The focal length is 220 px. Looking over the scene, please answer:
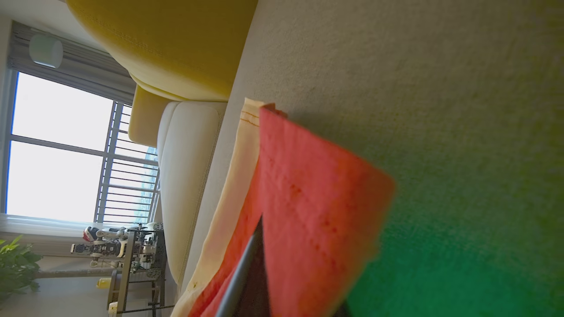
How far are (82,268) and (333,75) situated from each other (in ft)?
13.739

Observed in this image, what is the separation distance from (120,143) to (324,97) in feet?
13.622

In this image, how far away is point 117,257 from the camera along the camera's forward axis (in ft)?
8.392

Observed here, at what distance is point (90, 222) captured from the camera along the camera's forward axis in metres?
3.486

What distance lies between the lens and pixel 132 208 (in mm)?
3753

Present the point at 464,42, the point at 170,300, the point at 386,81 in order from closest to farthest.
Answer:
1. the point at 464,42
2. the point at 386,81
3. the point at 170,300

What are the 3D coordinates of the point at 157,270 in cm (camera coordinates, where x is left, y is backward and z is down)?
(155.9, -269.1, 117.8)

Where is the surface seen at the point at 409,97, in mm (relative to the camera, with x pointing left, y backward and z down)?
(-57, -97, -36)

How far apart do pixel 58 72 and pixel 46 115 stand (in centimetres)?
65.0

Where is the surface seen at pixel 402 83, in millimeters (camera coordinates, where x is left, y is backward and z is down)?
(-56, -101, -43)

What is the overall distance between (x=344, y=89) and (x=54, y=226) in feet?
15.309

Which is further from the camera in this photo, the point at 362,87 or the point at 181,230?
the point at 181,230

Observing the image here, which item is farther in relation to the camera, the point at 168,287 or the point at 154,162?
the point at 154,162

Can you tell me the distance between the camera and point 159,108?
247.0cm

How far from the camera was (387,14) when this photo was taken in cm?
11.4

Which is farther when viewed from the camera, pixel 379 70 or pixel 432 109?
pixel 379 70

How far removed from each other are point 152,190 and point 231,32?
4.003m

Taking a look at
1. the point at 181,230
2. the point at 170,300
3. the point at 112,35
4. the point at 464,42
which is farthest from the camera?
the point at 170,300

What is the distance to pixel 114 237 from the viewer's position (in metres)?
2.567

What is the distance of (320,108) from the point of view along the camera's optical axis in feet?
0.483

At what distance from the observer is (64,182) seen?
10.514ft

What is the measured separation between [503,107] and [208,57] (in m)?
0.513

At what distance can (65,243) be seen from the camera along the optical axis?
314.3 cm
